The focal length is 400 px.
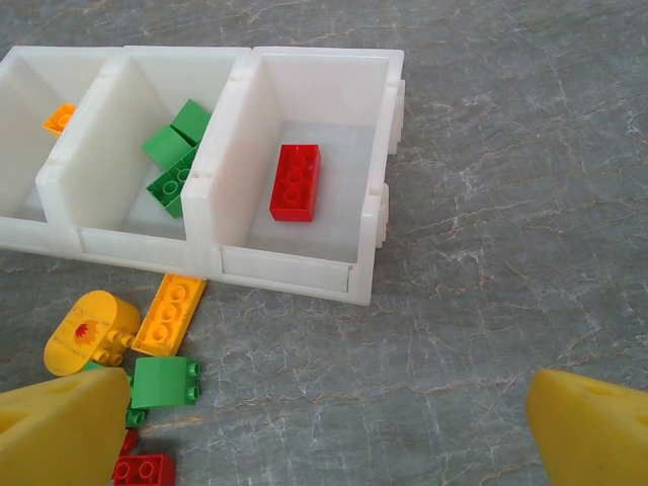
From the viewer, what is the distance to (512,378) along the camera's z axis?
0.256m

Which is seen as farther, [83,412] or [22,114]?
[22,114]

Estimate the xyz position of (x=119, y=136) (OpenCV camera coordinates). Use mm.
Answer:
(-178, -88, 335)

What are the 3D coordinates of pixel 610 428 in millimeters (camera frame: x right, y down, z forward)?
(49, 33, 68)

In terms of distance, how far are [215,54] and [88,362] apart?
252 mm

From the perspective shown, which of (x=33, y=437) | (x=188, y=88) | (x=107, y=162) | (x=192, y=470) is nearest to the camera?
(x=33, y=437)

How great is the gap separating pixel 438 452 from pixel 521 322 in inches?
4.02

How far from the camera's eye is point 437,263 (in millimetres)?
297

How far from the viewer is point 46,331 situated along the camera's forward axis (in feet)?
1.054

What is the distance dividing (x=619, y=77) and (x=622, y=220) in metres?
0.147

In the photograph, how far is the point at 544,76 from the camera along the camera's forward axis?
360 mm

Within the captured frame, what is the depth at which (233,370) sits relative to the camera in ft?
0.936

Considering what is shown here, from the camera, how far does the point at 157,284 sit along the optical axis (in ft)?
1.067

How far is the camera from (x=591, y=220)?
0.294 m

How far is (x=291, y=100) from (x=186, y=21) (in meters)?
0.238

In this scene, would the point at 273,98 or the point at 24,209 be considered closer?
the point at 273,98

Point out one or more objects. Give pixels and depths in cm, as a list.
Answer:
- containers (304, 62): 30.9 cm
- orange brick (59, 117): 36.4 cm

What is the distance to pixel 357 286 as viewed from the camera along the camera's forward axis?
0.847ft
